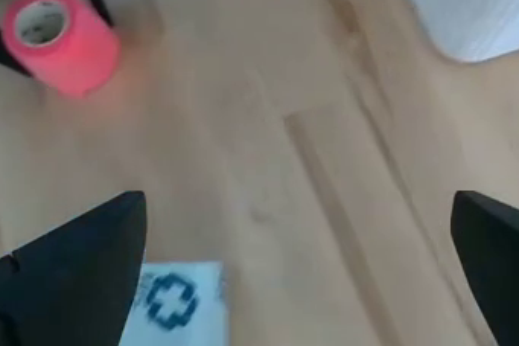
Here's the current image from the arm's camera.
Input: How far the fingers are from the wipes pack near x=171, y=342?
(1) 0.52 metres
(2) 0.32 metres
(3) 0.13 metres
(4) 0.20 metres
Output: (3)
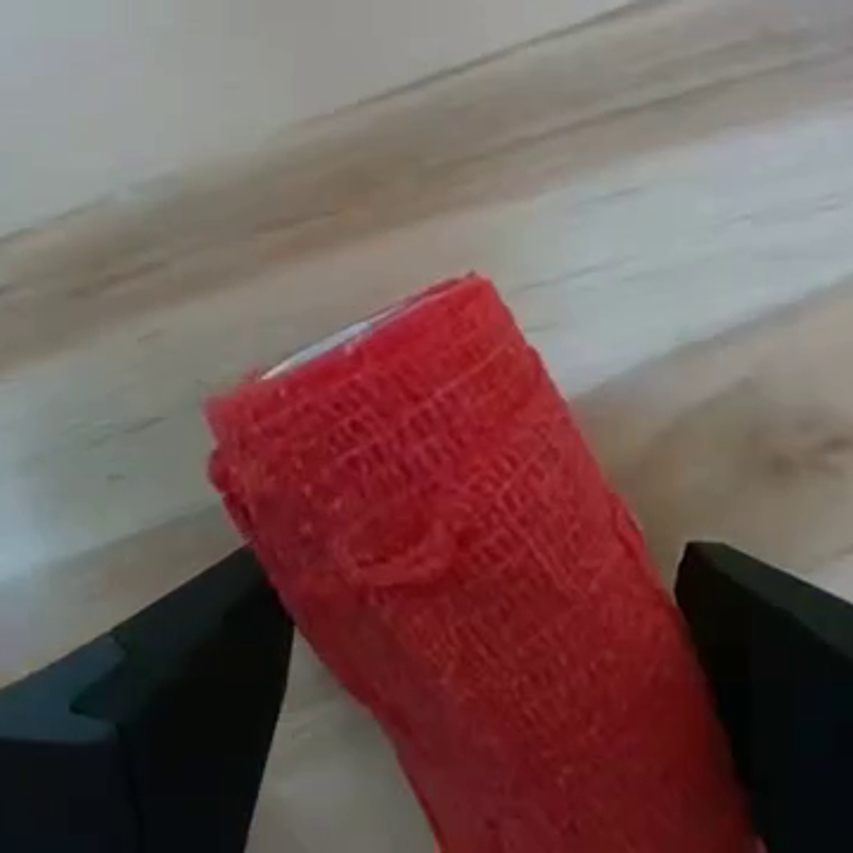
Input: How far the fingers are from the red roll near x=467, y=569 in meters? A rough figure will do.
Output: 0.03 metres
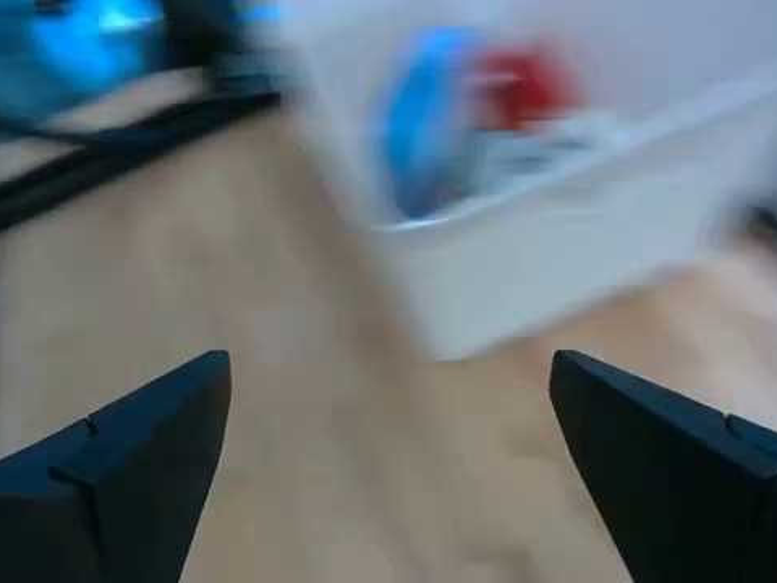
Input: How far the fingers are from the basket near x=552, y=227?
(1) 0.12 metres
(2) 0.23 metres
(3) 0.44 metres
Output: (2)
